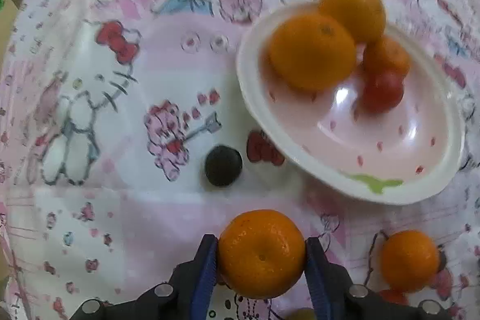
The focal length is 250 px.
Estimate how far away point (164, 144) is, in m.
0.153
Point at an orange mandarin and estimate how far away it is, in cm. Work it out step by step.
Position in the image: (261, 252)
Endpoints: (261, 209), (261, 299)
Size in pixels = 299 - 209 = 90 px
True size ≈ 4.1 cm
Distance = focal length · true size / size in pixels = 250 · 4.1 / 90 = 11.4 cm
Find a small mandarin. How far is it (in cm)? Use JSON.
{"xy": [408, 261], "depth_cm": 13.1}
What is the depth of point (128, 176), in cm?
13.9
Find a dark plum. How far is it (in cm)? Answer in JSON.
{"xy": [223, 165], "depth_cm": 14.7}
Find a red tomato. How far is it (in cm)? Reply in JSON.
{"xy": [381, 91], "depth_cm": 17.0}
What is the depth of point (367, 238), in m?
0.161
